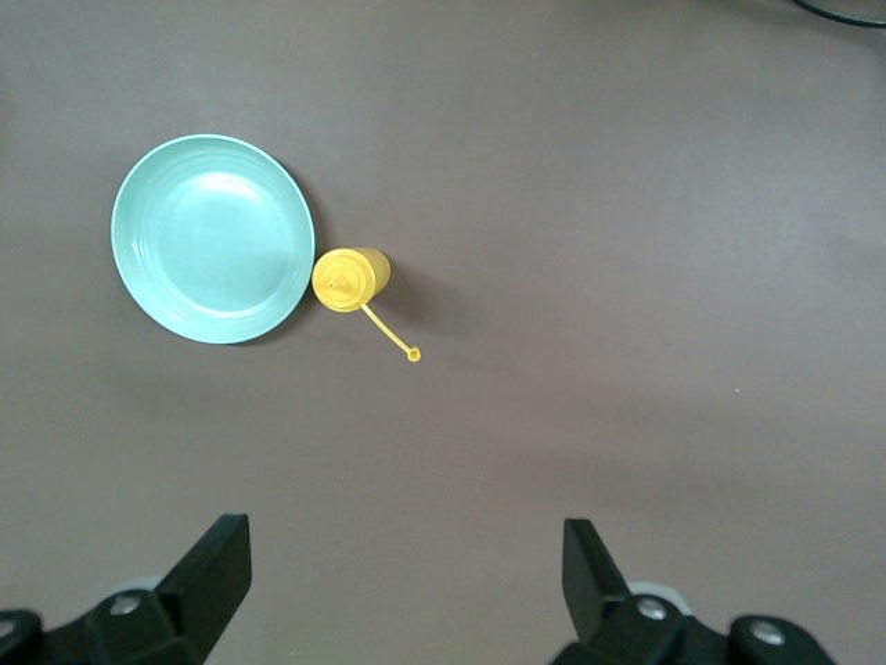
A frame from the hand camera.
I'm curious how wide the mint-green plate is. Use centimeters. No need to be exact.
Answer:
20 centimetres
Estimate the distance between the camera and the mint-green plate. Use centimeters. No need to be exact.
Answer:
53 centimetres
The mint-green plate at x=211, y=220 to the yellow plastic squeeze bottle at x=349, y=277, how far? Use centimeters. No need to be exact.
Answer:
23 centimetres
